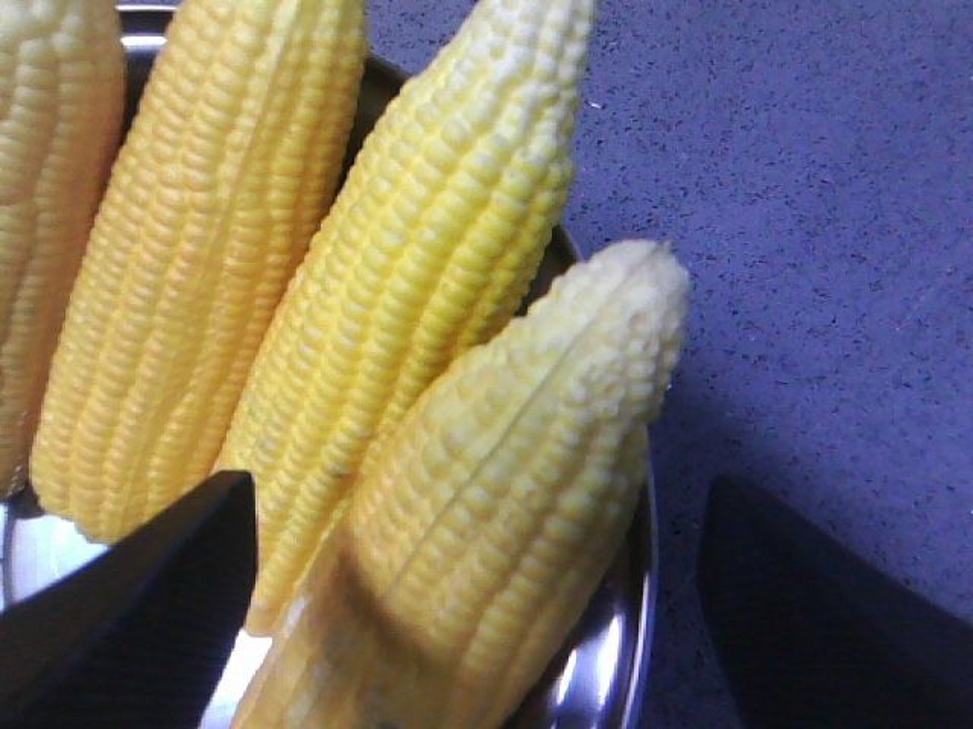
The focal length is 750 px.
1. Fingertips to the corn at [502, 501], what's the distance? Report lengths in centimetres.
1.0 centimetres.
